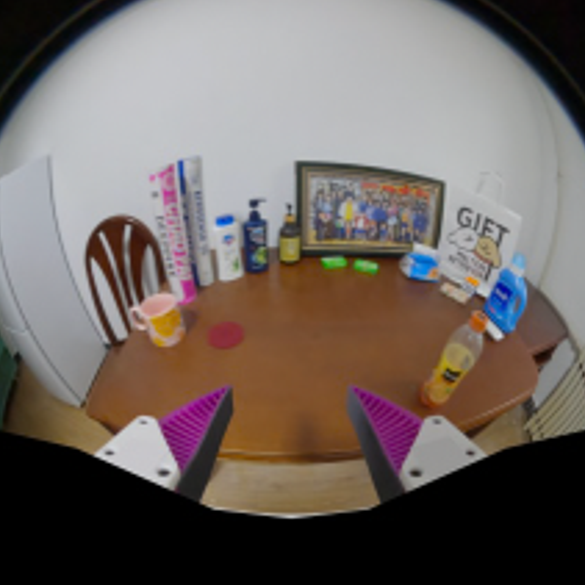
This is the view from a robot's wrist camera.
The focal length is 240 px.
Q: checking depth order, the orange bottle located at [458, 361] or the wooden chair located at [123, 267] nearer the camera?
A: That would be the orange bottle.
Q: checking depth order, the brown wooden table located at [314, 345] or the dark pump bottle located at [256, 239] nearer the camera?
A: That would be the brown wooden table.
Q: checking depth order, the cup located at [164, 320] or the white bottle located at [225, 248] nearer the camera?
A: That would be the cup.
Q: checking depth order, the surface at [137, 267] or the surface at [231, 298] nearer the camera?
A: That would be the surface at [231, 298].
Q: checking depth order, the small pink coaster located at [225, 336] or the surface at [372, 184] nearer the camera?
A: That would be the small pink coaster located at [225, 336].
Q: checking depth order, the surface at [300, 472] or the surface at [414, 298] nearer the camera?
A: That would be the surface at [414, 298].
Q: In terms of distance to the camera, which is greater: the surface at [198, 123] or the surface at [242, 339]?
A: It would be the surface at [198, 123].
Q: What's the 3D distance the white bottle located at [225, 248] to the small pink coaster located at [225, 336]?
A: It's about 27.9 centimeters.
